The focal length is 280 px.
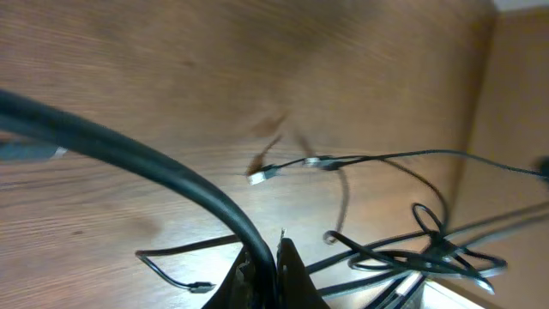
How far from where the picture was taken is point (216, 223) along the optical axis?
284 mm

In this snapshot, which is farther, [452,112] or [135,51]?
[452,112]

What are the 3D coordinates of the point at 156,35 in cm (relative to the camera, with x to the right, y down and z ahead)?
(-9.1, -9.2, 21.2)

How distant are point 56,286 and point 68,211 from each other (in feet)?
0.187

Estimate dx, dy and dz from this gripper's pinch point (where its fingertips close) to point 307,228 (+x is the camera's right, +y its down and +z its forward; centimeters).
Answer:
(4.6, 6.8, 29.1)

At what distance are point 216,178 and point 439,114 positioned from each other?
22.26 inches

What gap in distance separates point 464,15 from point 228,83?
627 mm

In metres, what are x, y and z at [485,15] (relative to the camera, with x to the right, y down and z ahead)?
(0.531, -0.354, 0.697)

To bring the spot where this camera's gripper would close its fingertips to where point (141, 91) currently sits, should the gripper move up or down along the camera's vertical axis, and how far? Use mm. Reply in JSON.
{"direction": "up", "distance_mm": 83}

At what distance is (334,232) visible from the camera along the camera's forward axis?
418 millimetres

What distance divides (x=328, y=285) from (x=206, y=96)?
36.9 cm

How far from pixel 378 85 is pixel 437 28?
8.83 inches

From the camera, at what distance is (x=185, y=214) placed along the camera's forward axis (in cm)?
25.8

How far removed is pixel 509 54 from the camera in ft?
2.441

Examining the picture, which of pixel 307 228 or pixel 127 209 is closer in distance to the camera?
pixel 127 209

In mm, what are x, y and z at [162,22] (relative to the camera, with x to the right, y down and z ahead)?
(-87, -102, 213)

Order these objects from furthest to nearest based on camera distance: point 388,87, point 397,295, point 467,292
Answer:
point 467,292
point 397,295
point 388,87

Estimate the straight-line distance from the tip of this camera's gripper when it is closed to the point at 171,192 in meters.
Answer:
0.176

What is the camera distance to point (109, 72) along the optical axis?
197mm

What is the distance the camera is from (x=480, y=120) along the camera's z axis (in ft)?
2.604

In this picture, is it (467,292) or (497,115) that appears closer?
(497,115)

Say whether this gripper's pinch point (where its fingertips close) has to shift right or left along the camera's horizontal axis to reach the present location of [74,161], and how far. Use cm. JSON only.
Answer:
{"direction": "left", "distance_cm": 14.0}

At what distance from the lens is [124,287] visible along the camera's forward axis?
23.5 cm

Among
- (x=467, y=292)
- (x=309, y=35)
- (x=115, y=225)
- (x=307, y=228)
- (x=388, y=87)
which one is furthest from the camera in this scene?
(x=467, y=292)

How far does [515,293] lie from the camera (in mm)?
751

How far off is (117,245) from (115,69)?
0.452 ft

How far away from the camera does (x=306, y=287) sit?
6.3cm
